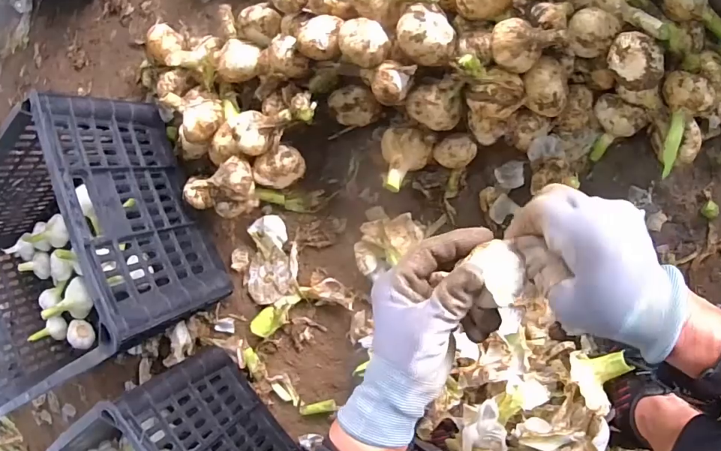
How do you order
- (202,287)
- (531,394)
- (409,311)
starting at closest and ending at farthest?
(409,311), (531,394), (202,287)

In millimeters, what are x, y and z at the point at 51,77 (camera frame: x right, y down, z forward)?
(-587, -272, 695)

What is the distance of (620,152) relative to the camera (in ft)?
1.521

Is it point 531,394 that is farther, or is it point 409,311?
point 531,394

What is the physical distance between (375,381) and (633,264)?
7.37 inches

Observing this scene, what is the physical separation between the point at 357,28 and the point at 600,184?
0.321 m

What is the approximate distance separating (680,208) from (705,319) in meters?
0.294

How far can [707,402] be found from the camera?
0.248m

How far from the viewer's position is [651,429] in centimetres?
37.0

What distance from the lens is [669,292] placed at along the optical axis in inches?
9.29

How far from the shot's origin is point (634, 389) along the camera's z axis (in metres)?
0.406

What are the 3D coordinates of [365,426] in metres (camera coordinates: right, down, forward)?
(0.002, 0.140, 0.302)

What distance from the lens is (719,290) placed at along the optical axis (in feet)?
1.464

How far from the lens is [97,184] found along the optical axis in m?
0.453

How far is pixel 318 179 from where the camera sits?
1.849 feet

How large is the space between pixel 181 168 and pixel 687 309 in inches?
23.63

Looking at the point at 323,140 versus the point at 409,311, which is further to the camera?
the point at 323,140

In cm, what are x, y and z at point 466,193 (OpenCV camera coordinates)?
(11.9, -3.7, 51.3)

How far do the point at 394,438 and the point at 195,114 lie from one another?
1.339ft

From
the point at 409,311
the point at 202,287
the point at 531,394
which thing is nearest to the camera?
the point at 409,311

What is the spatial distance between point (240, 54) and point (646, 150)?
48.8 centimetres

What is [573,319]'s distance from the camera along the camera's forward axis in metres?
0.254
